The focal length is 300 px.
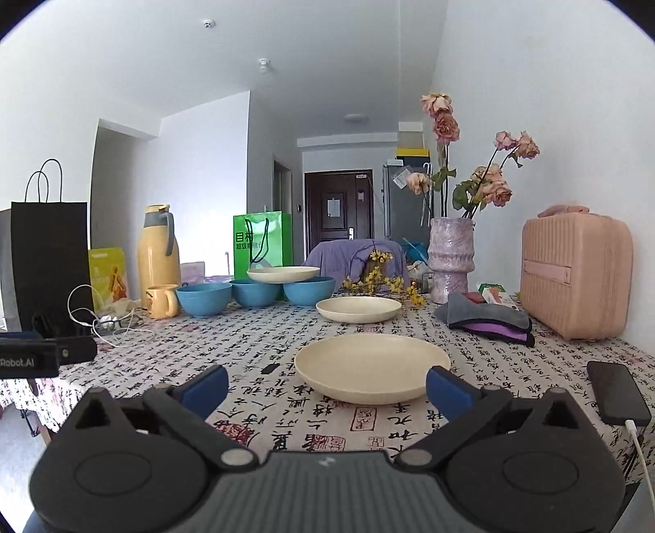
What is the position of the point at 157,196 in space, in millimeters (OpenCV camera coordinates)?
(-2089, -1219, 3170)

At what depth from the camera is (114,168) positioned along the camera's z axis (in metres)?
3.23

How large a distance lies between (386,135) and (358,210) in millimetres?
1366

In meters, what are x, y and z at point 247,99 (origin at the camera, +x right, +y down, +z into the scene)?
(-0.900, -2.185, 2.792)

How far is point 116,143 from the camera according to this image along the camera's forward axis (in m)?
3.17

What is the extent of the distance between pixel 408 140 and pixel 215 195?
2.54m

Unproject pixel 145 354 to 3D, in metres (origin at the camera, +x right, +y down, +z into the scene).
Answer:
(-0.309, 0.099, 0.440)

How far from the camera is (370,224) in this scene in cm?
498.2

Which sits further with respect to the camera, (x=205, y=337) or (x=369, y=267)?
(x=369, y=267)

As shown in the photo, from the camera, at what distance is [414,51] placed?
187.2cm

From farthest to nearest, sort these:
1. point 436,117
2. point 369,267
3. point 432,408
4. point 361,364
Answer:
point 369,267
point 436,117
point 361,364
point 432,408

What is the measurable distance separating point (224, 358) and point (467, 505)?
0.45 m

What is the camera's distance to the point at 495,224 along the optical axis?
1.27 metres

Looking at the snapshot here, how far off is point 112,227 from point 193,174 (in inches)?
61.26

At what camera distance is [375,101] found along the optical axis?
3138mm

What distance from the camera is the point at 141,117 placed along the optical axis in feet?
8.83

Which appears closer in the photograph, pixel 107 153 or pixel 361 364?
pixel 361 364

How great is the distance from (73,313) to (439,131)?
36.86 inches

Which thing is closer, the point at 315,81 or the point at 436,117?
the point at 436,117

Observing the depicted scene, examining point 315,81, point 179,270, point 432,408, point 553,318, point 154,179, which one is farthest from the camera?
point 154,179

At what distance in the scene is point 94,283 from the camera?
669 mm

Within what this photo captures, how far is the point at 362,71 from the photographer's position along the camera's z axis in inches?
95.11

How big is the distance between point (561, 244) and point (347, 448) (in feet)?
1.65
